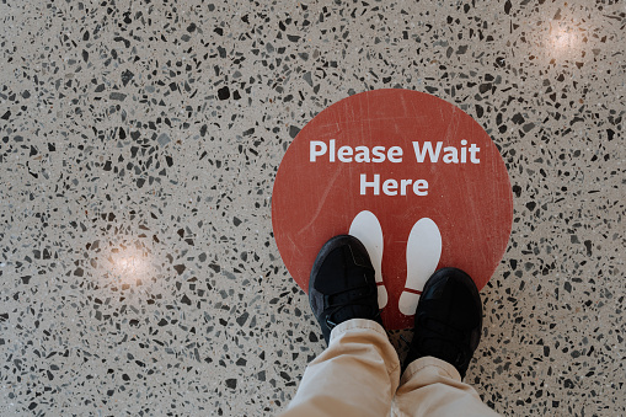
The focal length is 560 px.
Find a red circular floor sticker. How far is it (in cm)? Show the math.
Position in the image: (395, 193)
Opposite edges: (277, 176), (511, 210)
Apparent span = √((511 − 277)² + (210 − 176)²) = 236 px
Physical span ≈ 36.3 cm
Depth = focal length × physical span ÷ apparent span = 560 × 36.3 ÷ 236 = 86.1 cm
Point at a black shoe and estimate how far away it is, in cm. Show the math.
Position in the image: (342, 284)
Opposite edges: (327, 343), (344, 235)
Apparent span = √((344 − 327)² + (343 − 235)²) = 109 px
Physical span ≈ 16.6 cm
Depth = focal length × physical span ÷ apparent span = 560 × 16.6 ÷ 109 = 85.3 cm
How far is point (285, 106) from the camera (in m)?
0.878
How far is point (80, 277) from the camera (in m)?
0.889
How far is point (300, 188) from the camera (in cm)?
87.3
